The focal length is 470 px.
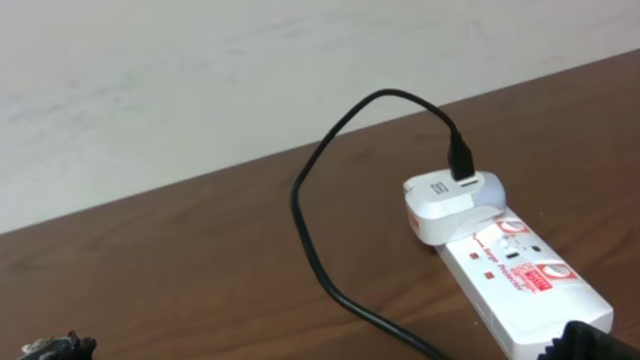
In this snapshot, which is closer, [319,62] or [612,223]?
[612,223]

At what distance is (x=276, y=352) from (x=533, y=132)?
0.36m

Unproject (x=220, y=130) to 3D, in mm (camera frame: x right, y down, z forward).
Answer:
(-129, -63, 601)

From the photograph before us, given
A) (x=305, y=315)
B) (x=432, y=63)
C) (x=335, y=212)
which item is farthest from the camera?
(x=432, y=63)

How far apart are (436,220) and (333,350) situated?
118 millimetres

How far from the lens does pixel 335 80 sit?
23.47 inches

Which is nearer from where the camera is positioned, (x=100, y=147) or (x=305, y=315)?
(x=305, y=315)

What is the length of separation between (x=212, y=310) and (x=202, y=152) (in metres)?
0.28

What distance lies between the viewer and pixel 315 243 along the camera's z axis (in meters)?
0.42

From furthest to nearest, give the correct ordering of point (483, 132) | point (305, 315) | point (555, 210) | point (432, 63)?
point (432, 63), point (483, 132), point (555, 210), point (305, 315)

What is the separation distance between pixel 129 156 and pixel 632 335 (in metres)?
0.55

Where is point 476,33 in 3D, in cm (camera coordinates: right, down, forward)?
(19.7, -18.4, 59.7)

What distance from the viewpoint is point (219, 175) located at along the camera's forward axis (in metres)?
0.61

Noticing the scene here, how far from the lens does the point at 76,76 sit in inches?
21.54

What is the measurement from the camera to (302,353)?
313mm

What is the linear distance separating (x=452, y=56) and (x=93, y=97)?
45.0cm

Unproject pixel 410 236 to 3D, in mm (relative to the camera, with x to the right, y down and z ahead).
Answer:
(77, 49, 397)

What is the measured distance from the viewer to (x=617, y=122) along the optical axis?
48.1 centimetres

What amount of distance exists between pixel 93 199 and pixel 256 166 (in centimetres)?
22.6

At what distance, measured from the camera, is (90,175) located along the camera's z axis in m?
0.60

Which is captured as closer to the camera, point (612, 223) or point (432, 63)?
point (612, 223)

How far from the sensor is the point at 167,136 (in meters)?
0.59

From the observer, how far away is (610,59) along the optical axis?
627 millimetres
